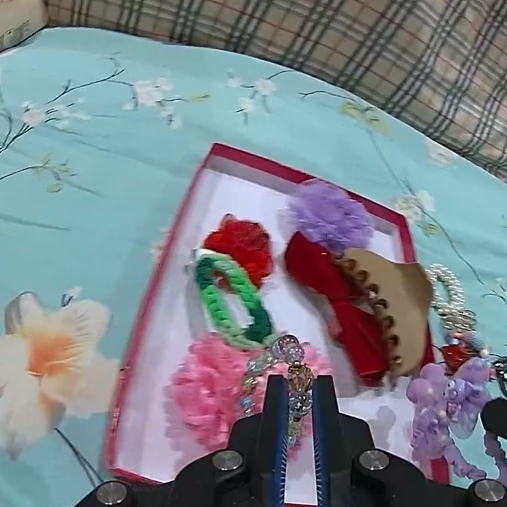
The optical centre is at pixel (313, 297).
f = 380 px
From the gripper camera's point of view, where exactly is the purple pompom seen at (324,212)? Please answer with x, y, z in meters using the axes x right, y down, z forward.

(0.023, -0.067, 0.327)

